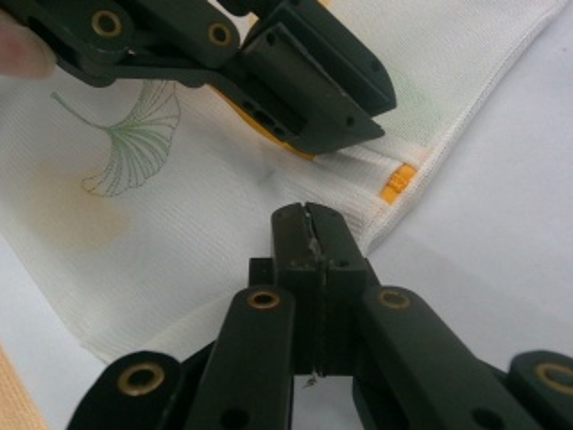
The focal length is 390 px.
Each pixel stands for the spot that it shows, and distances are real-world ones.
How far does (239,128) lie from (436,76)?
2.64 inches

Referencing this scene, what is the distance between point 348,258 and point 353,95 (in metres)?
0.048

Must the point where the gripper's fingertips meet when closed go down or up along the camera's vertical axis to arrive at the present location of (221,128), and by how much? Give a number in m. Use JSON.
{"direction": "up", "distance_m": 0.038}

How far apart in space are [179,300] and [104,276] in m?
0.032

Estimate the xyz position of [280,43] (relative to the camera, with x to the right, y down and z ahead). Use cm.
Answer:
(-0.2, -3.9, 8.9)

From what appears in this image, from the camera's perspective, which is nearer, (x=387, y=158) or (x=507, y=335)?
(x=507, y=335)

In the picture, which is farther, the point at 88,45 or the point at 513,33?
the point at 513,33

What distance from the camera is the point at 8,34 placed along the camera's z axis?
7.2 centimetres

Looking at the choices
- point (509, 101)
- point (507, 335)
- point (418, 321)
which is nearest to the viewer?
point (418, 321)

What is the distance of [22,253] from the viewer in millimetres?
140

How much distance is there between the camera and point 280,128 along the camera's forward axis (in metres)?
0.100

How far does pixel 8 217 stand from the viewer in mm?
147

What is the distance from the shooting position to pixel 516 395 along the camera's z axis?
5.3cm

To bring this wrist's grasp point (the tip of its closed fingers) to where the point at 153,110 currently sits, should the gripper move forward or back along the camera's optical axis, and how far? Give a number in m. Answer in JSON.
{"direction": "forward", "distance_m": 0.036}

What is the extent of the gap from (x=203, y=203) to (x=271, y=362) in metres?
0.084

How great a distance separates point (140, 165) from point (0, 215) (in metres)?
0.063

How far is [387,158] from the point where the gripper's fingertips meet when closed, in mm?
35

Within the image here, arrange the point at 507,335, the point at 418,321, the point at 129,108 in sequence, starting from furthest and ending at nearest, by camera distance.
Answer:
the point at 129,108 > the point at 507,335 > the point at 418,321

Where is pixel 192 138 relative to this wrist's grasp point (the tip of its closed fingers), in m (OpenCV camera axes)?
(-0.038, -0.034, 0.027)

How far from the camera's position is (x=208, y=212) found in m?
0.128

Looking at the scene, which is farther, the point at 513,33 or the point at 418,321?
the point at 513,33

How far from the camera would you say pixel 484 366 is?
2.05 inches

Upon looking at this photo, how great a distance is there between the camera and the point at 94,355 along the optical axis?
0.121 m

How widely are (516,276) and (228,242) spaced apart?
0.078 meters

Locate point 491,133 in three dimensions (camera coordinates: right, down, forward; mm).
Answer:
(60, -24, 115)

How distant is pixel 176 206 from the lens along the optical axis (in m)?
0.131

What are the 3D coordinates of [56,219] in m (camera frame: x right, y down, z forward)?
(-0.086, 0.002, 0.142)
